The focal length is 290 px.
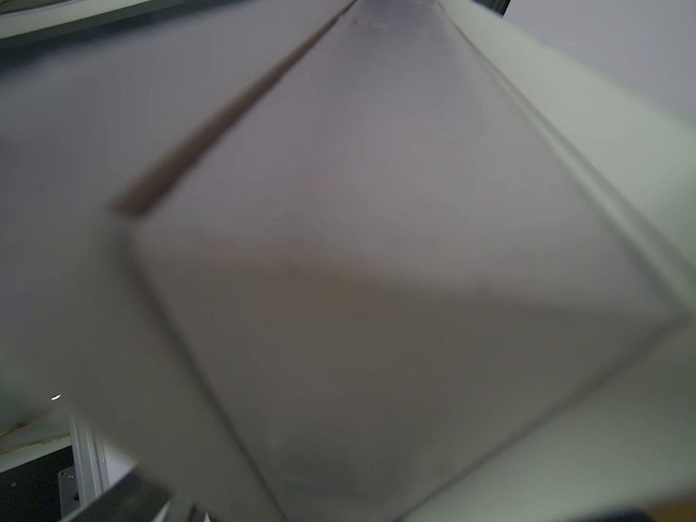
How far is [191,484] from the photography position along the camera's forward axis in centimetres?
8.2

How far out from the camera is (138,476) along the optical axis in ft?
0.227

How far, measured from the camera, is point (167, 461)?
73 mm

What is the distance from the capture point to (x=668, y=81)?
0.353 meters

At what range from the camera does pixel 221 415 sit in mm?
88

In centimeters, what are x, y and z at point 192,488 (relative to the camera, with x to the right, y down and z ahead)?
(-4.2, 5.8, 8.3)

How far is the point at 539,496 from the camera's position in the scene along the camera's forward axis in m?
0.074

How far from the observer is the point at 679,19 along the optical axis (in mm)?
320

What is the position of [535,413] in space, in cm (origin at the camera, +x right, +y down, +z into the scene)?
(7.2, 5.5, 11.2)

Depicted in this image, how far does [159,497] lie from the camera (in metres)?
0.067

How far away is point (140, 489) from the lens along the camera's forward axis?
0.066 m

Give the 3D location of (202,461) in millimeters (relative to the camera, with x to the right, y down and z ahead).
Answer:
(-39, 50, 81)

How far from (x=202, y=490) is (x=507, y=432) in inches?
3.42
